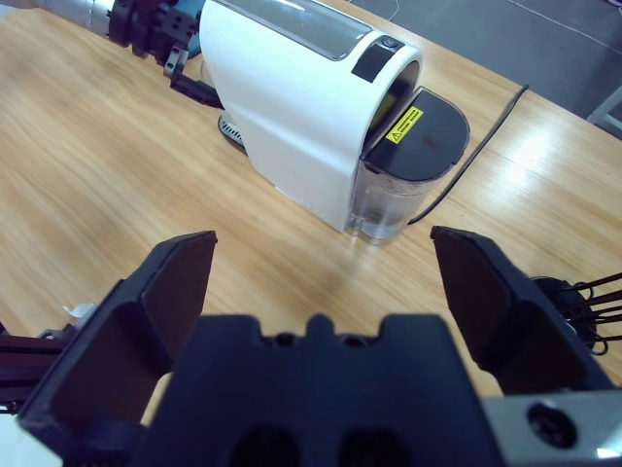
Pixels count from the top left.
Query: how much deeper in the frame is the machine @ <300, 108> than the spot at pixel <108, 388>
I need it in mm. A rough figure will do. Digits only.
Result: 188
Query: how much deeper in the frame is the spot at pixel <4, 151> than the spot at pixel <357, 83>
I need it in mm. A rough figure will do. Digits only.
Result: 242
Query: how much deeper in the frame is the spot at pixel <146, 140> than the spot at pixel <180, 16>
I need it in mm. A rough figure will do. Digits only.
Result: 122
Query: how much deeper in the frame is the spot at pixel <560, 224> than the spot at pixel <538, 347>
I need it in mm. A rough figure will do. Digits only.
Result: 343
